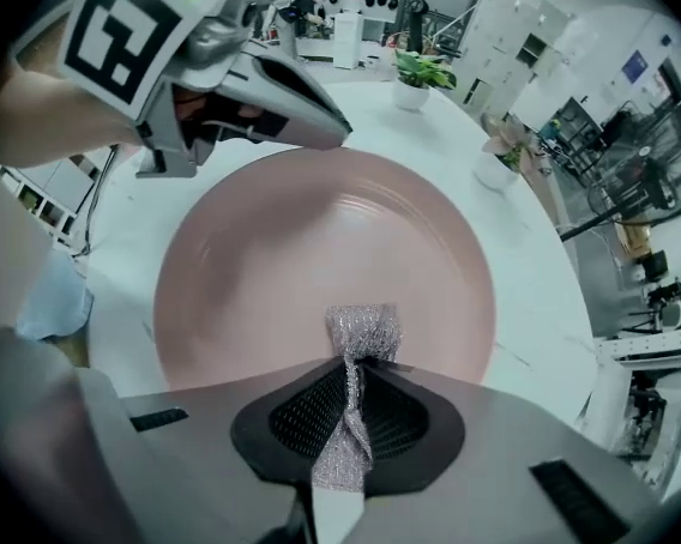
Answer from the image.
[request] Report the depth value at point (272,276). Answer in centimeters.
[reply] 14.2 centimeters
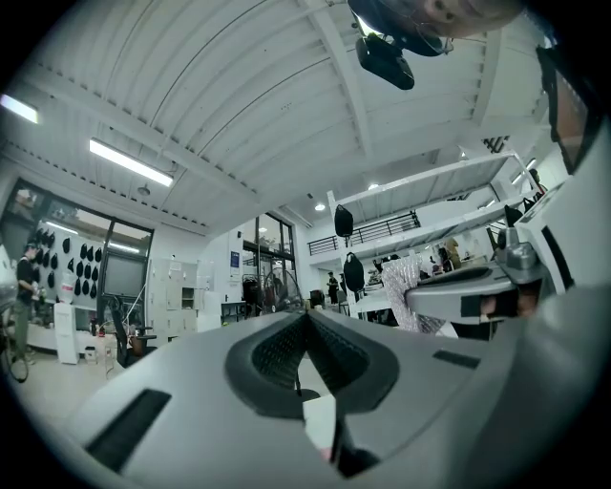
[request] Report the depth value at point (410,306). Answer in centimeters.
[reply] 12.2 centimeters
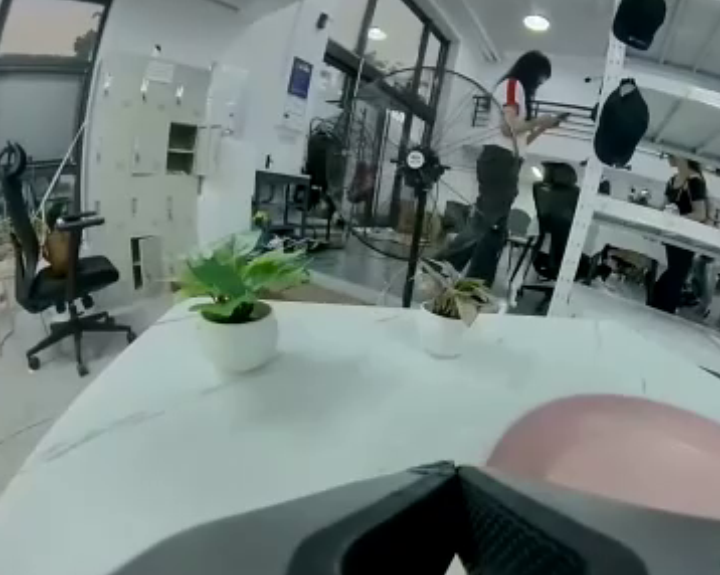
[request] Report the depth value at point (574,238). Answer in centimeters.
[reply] 77.5 centimeters
